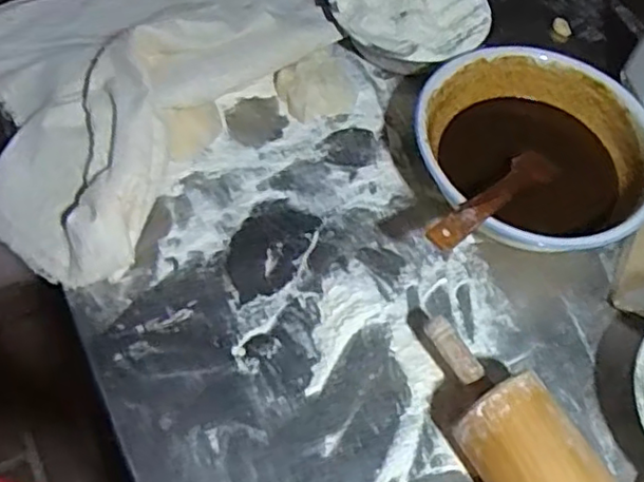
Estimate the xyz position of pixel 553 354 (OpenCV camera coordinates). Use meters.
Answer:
(0.212, 0.104, 0.591)

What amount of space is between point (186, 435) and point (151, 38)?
0.362 metres

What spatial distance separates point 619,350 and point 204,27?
1.679ft

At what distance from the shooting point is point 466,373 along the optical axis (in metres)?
0.535

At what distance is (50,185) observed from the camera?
654 millimetres

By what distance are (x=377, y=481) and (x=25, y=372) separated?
1.191 metres

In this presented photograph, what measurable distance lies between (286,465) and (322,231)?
0.717 ft

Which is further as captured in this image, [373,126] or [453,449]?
[373,126]

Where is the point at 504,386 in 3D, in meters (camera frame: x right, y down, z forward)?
(0.138, 0.109, 0.494)

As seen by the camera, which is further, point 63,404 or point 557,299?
point 63,404

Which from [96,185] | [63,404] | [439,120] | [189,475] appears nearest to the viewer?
[189,475]

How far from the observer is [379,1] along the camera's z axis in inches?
30.44

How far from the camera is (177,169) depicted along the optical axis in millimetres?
690

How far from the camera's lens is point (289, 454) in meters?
0.549

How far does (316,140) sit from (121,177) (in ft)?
0.707

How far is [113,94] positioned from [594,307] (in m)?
0.494

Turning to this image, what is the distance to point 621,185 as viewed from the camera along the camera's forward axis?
0.639m

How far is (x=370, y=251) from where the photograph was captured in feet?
2.129

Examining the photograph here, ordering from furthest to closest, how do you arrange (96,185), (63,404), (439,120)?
(63,404), (439,120), (96,185)

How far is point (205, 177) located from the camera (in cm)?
68.8

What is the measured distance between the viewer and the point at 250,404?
1.875 feet

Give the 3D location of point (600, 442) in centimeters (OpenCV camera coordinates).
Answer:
(23.7, 17.2, 55.0)
